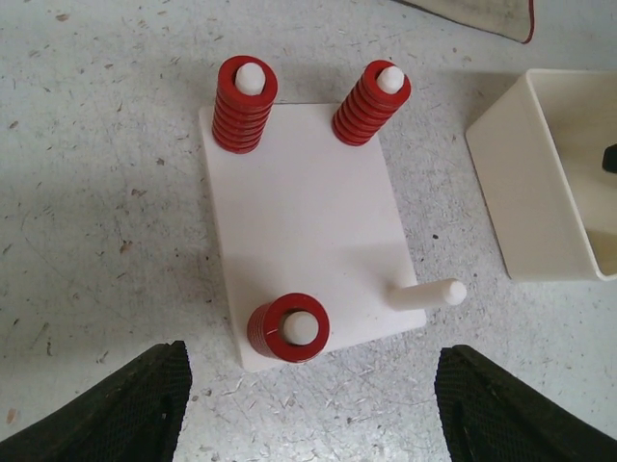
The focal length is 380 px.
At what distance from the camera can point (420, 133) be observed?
0.297 meters

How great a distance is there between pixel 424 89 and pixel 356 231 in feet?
0.494

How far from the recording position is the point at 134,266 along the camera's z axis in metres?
0.207

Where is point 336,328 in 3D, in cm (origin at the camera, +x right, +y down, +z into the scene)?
(1.3, 5.5, 22.3)

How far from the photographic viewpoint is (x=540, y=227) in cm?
25.4

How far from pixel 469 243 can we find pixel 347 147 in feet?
0.393

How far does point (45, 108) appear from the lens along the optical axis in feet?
0.695

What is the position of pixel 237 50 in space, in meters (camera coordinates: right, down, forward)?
(-0.054, -0.130, 0.262)

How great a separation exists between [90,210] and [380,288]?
0.175m

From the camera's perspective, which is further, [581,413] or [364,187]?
[581,413]

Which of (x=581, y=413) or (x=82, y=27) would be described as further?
(x=581, y=413)

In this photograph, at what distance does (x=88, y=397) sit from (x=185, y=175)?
0.587ft

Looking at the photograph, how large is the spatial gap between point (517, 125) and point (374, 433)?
9.02 inches

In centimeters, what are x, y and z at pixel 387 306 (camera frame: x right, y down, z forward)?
(4.5, 4.5, 23.6)

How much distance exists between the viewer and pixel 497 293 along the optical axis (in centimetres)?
28.4

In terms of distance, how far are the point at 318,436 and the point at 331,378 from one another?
33 millimetres

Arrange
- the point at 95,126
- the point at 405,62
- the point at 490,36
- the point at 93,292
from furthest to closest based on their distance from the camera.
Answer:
the point at 490,36 → the point at 405,62 → the point at 95,126 → the point at 93,292

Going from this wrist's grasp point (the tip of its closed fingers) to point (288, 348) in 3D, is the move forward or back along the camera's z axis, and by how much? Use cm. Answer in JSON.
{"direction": "forward", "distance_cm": 6.1}

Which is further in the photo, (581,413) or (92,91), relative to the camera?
(581,413)

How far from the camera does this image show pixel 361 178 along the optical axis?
25.3 cm

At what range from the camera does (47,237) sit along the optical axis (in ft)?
0.645

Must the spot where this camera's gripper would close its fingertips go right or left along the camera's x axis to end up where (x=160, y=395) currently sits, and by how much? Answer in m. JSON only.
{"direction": "left", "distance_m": 0.032}

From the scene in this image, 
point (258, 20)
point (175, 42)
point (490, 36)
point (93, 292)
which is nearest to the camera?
point (93, 292)

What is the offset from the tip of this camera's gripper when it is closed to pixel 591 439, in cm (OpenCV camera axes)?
(4.0, -0.3, -4.1)

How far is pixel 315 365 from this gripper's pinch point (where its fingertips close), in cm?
13.8

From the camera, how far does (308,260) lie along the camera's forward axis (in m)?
0.228

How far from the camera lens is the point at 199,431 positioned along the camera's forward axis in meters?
0.198
